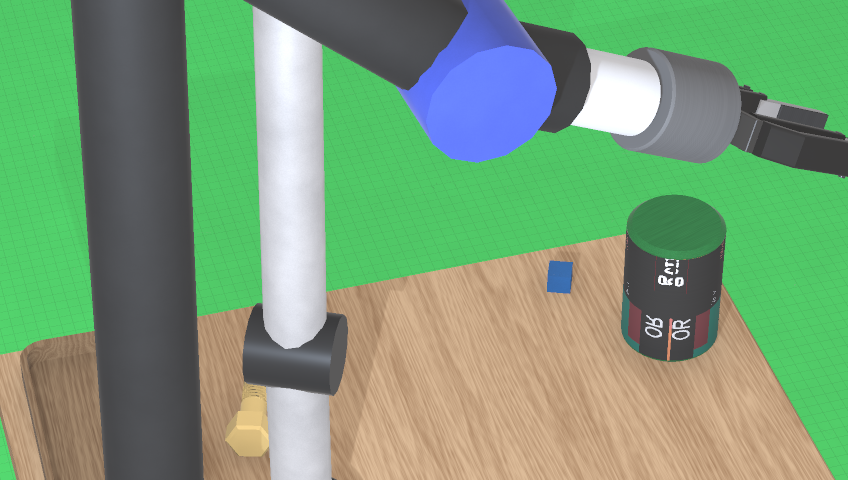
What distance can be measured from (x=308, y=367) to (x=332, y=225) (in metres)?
1.566

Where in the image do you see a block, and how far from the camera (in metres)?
(559, 277), 2.179 metres

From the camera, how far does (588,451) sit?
205.3cm

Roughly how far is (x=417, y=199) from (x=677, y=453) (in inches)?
55.94

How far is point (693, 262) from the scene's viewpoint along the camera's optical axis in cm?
206.0

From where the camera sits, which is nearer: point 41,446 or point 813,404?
point 41,446

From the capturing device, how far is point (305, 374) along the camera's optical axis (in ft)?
6.059

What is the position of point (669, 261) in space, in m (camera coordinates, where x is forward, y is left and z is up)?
(2.059, -0.180, -0.016)

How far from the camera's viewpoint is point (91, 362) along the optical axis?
2.124 m

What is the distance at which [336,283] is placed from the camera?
3.323 meters

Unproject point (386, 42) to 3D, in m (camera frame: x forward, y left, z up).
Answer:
(1.524, 0.020, 0.107)

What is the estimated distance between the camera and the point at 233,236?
11.123ft

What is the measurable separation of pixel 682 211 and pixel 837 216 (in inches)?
53.54

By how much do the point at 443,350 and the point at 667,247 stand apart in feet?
0.650

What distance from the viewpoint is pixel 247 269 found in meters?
3.343

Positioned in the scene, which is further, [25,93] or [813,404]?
[25,93]

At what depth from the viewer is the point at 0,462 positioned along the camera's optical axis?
10.148 feet
